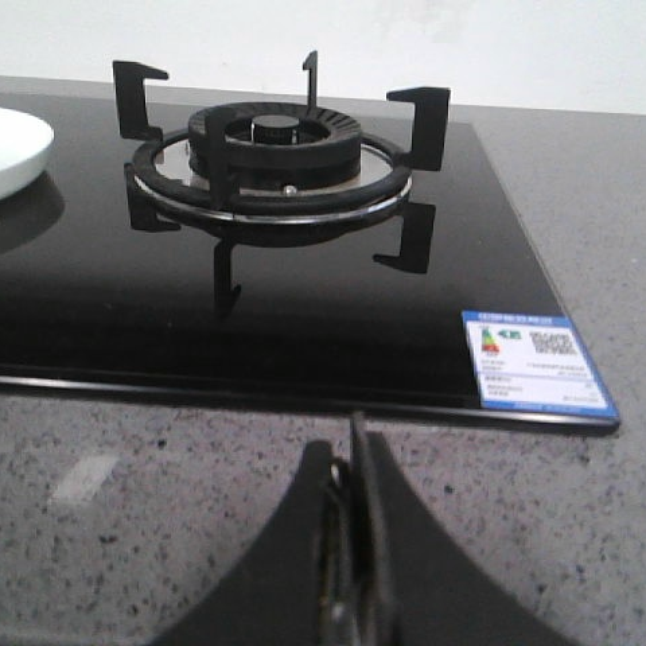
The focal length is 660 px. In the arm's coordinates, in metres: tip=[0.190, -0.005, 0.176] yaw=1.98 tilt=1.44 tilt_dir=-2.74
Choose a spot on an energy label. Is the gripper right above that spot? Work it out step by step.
Energy label: at (534, 361)
Where the gripper would land: below the image
Offset right in the image ~ 0.074 m
Offset up in the image ~ 0.129 m
Image right, in the arm's axes = (cos(yaw), sin(yaw)) = (cos(1.98), sin(1.98)) = (-0.398, 0.917)
Image up, in the arm's axes = (-sin(yaw), cos(yaw)) = (-0.917, -0.398)
Move = offset right * image right + offset up * image up = 0.074 * (-0.398, 0.917) + 0.129 * (-0.917, -0.398) = (-0.148, 0.017) m
Target = tip + move = (0.190, -0.005) + (-0.148, 0.017) = (0.042, 0.012) m
Length of the move = sqrt((-0.148)**2 + 0.017**2) = 0.149 m
Lined up (within 0.02 m)? 0.149 >= 0.02, so no
